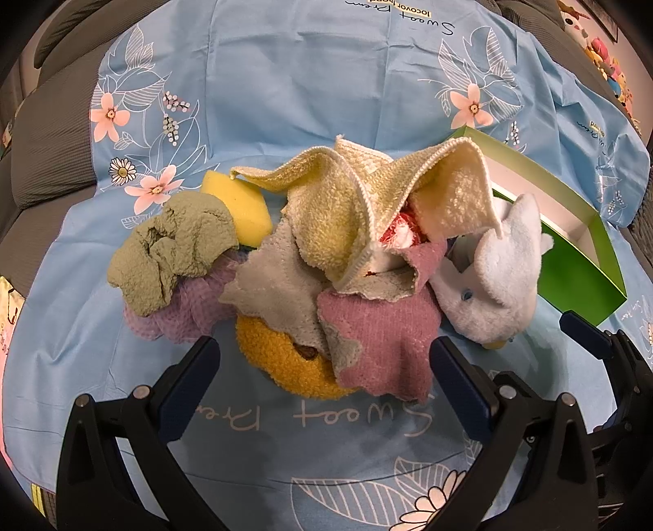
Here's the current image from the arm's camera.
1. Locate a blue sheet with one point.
x=310, y=82
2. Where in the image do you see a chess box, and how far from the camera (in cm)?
This photo doesn't show any chess box.
